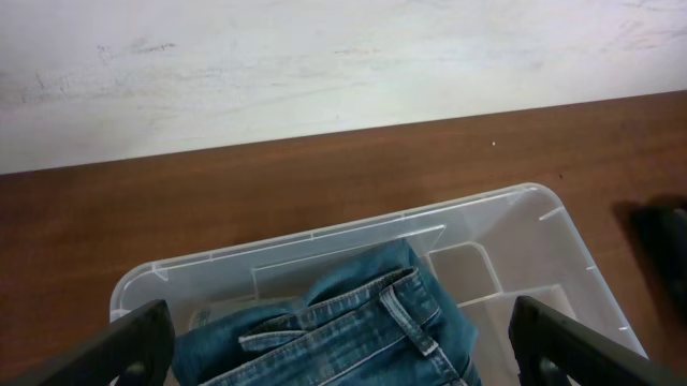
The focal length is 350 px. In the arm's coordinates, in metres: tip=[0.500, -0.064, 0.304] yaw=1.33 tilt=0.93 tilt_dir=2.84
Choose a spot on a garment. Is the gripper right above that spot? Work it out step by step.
Garment: at (376, 330)
Where the gripper would land: (319, 352)
Error right in the image ≈ 0.045 m
Error up in the image ≈ 0.016 m
Image right, in the arm's axes = (cos(yaw), sin(yaw)) = (cos(1.33), sin(1.33)) = (0.238, 0.971)
Image up, in the arm's axes = (-sin(yaw), cos(yaw)) = (-0.971, 0.238)
Move = error right · image right + error up · image up = 0.045 · (0.238, 0.971) + 0.016 · (-0.971, 0.238) = (-0.005, 0.048) m
Target = tip + move = (0.500, -0.064) + (-0.005, 0.048) = (0.495, -0.016) m
Distance to move = √((-0.005)² + 0.048²) = 0.048 m
Lined up (within 0.02 m)? 0.048 ≥ 0.02, so no
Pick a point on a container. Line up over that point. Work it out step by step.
Container: at (497, 242)
Where the gripper would land: (319, 352)
Error right in the image ≈ 0.212 m
Error up in the image ≈ 0.126 m
Image right, in the arm's axes = (cos(yaw), sin(yaw)) = (cos(1.33), sin(1.33)) = (0.238, 0.971)
Image up, in the arm's axes = (-sin(yaw), cos(yaw)) = (-0.971, 0.238)
Move = error right · image right + error up · image up = 0.212 · (0.238, 0.971) + 0.126 · (-0.971, 0.238) = (-0.072, 0.236) m
Target = tip + move = (0.500, -0.064) + (-0.072, 0.236) = (0.428, 0.172) m
Distance to move = √((-0.072)² + 0.236²) = 0.247 m
Lined up before moving (within 0.02 m)? 0.247 ≥ 0.02, so no
